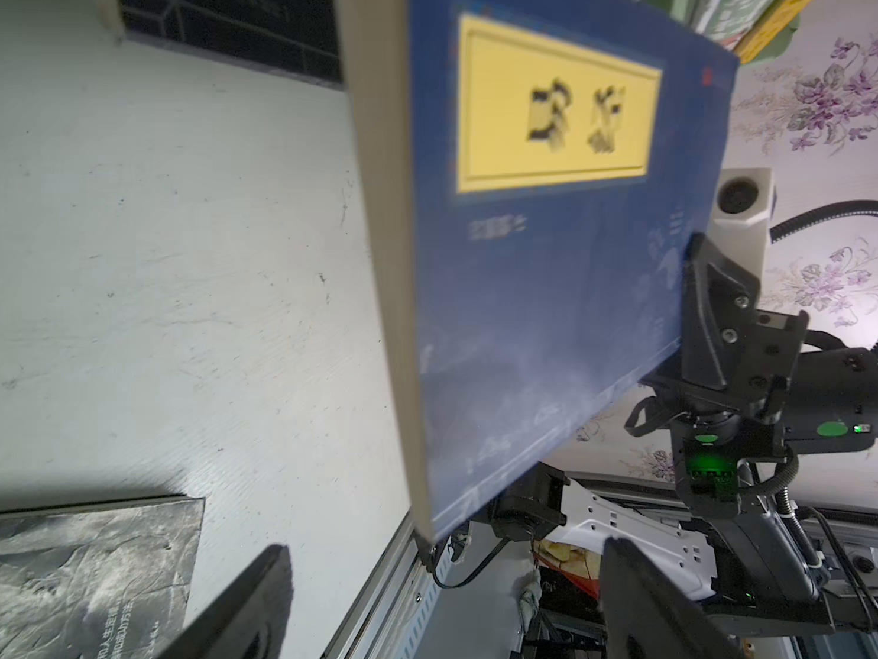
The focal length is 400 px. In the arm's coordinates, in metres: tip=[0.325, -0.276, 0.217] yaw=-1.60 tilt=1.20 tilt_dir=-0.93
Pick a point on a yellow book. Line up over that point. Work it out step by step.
Yellow book: pixel (778, 12)
Spot straight below the gripper: (57, 483)
Offset right in the picture ≈ 0.134 m
Offset up in the picture ≈ 0.209 m
Picture right, in the arm's axes = (cos(yaw), sin(yaw)) = (cos(-1.60), sin(-1.60)) = (-0.029, -1.000)
Picture up, in the arm's axes = (-sin(yaw), cos(yaw)) = (1.000, -0.029)
Move = offset right * picture right + offset up * picture up = 0.134 * (-0.029, -1.000) + 0.209 * (1.000, -0.029) = (0.205, -0.140) m
New position = tip + move = (0.325, -0.276) + (0.205, -0.140) = (0.530, -0.416) m
Length of the move = sqrt(0.205^2 + (-0.140)^2) = 0.248 m
Lined up already (within 0.02 m)? 0.248 >= 0.02, so no
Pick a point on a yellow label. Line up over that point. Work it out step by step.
Yellow label: pixel (558, 104)
Spot straight below the gripper: (57, 483)
Offset right in the picture ≈ 0.002 m
Offset up in the picture ≈ 0.103 m
Picture right, in the arm's axes = (cos(yaw), sin(yaw)) = (cos(-1.60), sin(-1.60)) = (-0.029, -1.000)
Picture up, in the arm's axes = (-sin(yaw), cos(yaw)) = (1.000, -0.029)
Move = offset right * picture right + offset up * picture up = 0.002 * (-0.029, -1.000) + 0.103 * (1.000, -0.029) = (0.103, -0.005) m
New position = tip + move = (0.325, -0.276) + (0.103, -0.005) = (0.428, -0.281) m
Length of the move = sqrt(0.103^2 + (-0.005)^2) = 0.103 m
Lined up already (within 0.02 m)? 0.103 >= 0.02, so no
